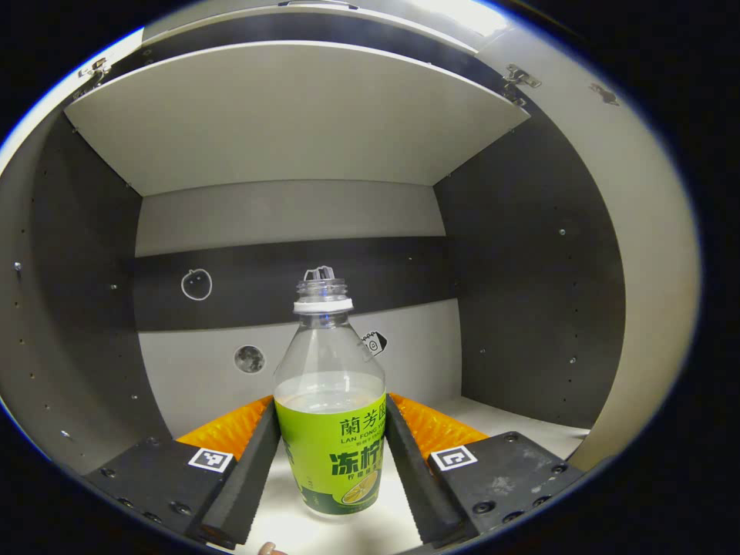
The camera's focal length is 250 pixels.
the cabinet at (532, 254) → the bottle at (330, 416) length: 0.29 m
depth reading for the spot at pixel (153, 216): 0.24 m
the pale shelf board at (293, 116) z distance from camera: 0.19 m
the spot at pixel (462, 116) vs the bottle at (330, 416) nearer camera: the bottle at (330, 416)
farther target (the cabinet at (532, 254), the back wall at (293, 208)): the back wall
